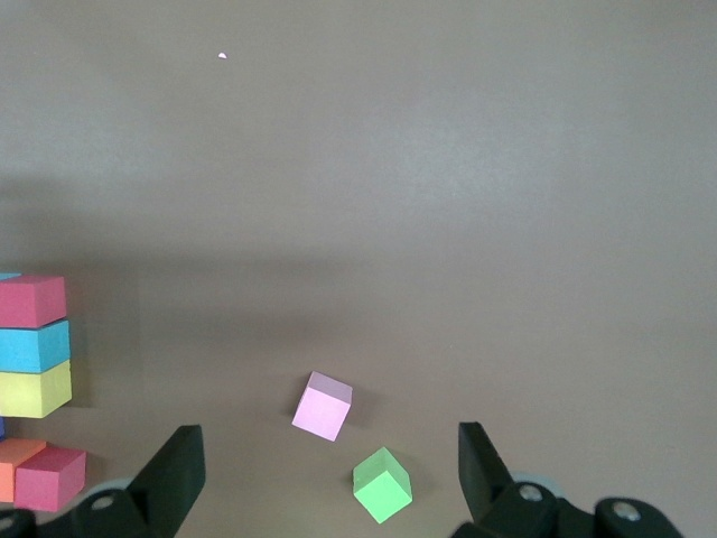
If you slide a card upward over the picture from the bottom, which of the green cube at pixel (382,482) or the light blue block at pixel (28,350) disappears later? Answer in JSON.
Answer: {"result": "the light blue block"}
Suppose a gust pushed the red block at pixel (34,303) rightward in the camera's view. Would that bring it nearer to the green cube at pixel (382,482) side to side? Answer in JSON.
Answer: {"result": "yes"}
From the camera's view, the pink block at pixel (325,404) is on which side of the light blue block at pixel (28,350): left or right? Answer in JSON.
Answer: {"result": "right"}
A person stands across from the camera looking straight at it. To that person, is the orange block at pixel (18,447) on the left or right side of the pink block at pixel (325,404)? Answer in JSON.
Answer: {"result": "right"}
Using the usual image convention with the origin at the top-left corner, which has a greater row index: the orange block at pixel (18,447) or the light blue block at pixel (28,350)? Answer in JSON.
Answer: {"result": "the orange block"}
